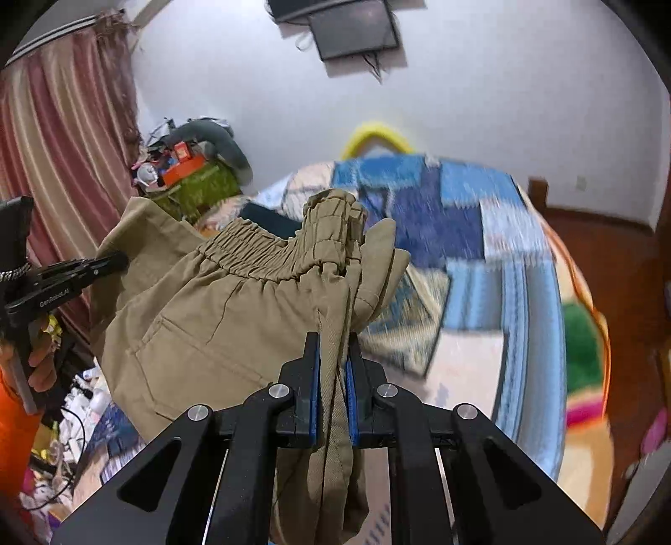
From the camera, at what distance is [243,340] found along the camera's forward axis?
0.148 meters

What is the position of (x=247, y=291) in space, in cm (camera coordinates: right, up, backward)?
(-5.5, -0.9, -17.2)

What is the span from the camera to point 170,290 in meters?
0.189

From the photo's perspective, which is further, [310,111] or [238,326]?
[310,111]

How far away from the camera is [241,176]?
5.533ft

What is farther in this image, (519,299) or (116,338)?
(519,299)

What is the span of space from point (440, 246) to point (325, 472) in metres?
0.439

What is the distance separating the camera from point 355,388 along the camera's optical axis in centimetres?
7.9

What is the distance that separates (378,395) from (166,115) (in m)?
2.267

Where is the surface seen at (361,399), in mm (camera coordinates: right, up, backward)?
(10, -38, -74)

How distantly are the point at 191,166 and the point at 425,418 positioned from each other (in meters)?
1.704

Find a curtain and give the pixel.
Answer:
(59, 138)

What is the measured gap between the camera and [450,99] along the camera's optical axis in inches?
37.44

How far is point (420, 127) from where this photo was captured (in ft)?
3.682

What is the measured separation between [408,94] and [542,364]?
4.281 ft

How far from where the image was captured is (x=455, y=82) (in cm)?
87.3

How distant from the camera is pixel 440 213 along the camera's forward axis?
0.484m

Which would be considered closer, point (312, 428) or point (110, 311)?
point (312, 428)

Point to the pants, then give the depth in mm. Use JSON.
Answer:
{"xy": [218, 319], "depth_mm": 163}
